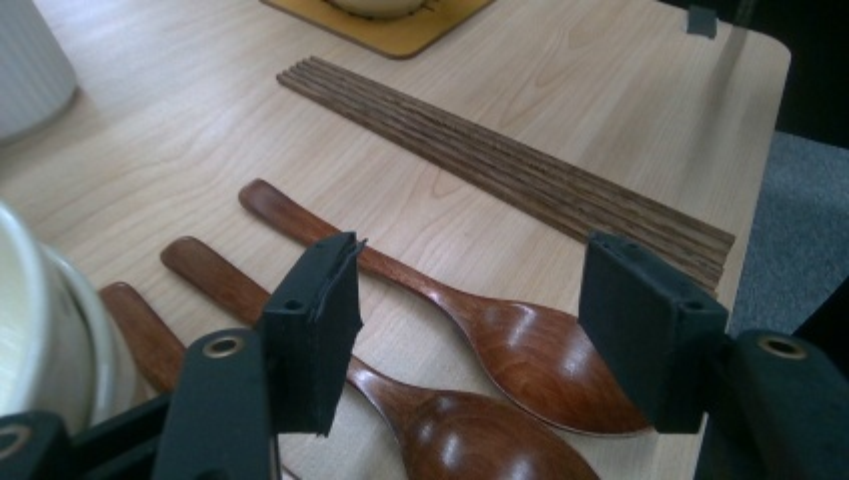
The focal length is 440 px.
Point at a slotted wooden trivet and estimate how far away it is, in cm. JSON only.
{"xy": [579, 203], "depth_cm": 20.4}
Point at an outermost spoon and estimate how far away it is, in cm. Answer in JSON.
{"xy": [157, 351], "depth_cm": 14.8}
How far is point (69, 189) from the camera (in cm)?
19.6
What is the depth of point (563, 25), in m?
0.321
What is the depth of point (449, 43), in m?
0.294
